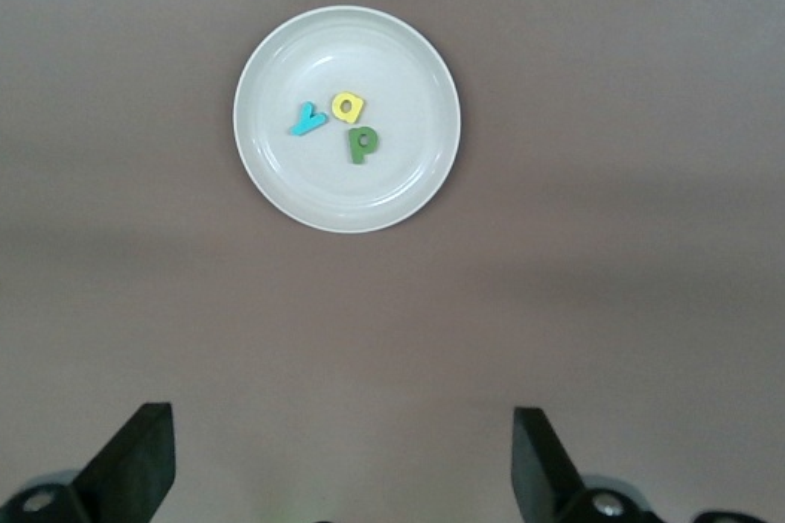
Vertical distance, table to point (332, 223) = 2 centimeters.
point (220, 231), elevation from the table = 0 centimeters.
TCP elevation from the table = 39 centimeters.
